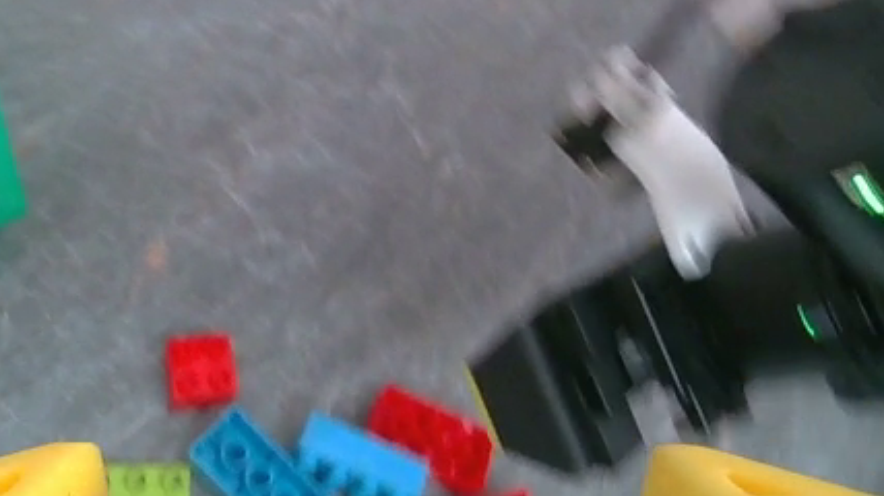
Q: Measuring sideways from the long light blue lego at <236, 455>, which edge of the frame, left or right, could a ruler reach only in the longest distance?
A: right
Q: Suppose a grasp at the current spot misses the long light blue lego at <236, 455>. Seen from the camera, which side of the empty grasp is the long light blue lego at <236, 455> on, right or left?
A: left
